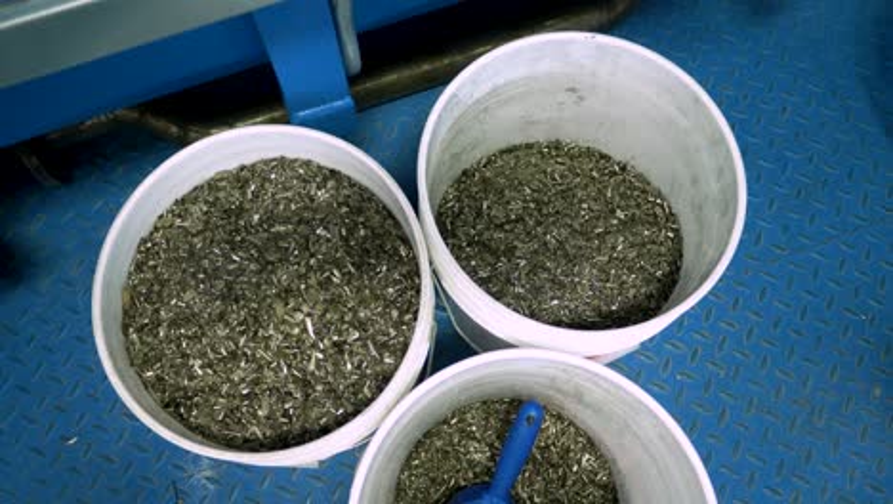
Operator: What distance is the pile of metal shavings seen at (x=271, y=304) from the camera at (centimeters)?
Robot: It's about 98.5 centimeters away.
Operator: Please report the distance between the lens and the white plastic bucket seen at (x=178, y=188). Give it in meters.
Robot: 1.005 meters.
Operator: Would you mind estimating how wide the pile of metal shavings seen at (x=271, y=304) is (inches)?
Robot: 10.4 inches or so.
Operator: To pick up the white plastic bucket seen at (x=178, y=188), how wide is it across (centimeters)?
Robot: It's about 29.9 centimeters across.
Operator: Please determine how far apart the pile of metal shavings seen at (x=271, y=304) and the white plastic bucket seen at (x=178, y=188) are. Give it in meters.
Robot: Estimated: 0.140 meters.
